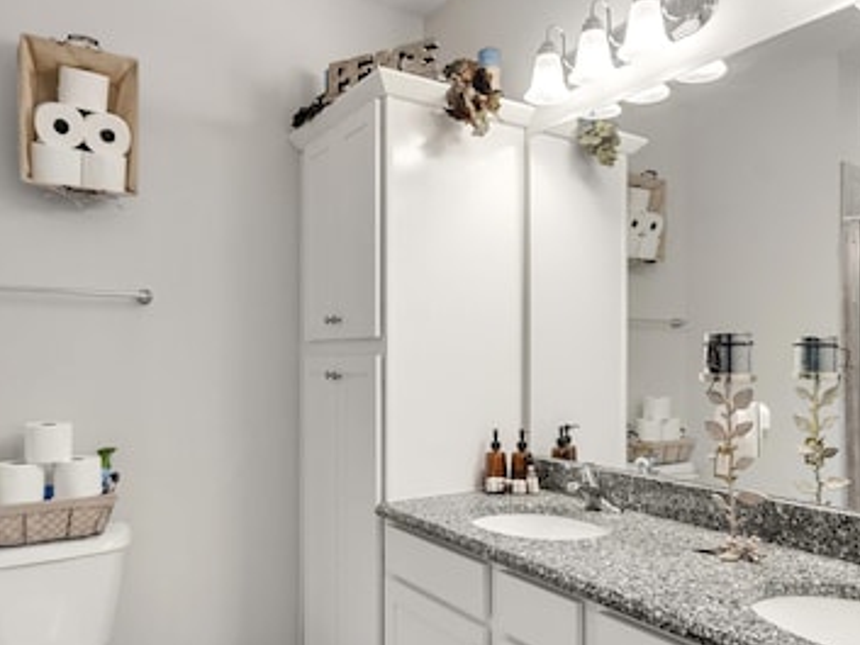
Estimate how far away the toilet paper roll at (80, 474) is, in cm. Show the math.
Endpoints: (51, 477), (104, 477)
Physical span ≈ 14.8 cm
Span in the image = 104 − 51 = 53 px
Focal length ≈ 690 px
Depth = focal length × physical span ÷ span in the image = 690 × 14.8 ÷ 53 = 192.7 cm
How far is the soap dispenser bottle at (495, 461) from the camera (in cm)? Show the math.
Endpoints: (496, 428), (494, 494)
Physical span ≈ 20.5 cm
Span in the image = √((496 − 494)² + (494 − 428)²) = 66 px
Depth = focal length × physical span ÷ span in the image = 690 × 20.5 ÷ 66 = 214.3 cm
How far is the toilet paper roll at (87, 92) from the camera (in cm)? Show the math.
Endpoints: (57, 88), (110, 88)
Physical span ≈ 15.6 cm
Span in the image = 110 − 57 = 53 px
Depth = focal length × physical span ÷ span in the image = 690 × 15.6 ÷ 53 = 203.1 cm
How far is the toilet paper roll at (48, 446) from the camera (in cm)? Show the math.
Endpoints: (23, 443), (73, 443)
Physical span ≈ 14.2 cm
Span in the image = 73 − 23 = 50 px
Depth = focal length × physical span ÷ span in the image = 690 × 14.2 ÷ 50 = 196.0 cm
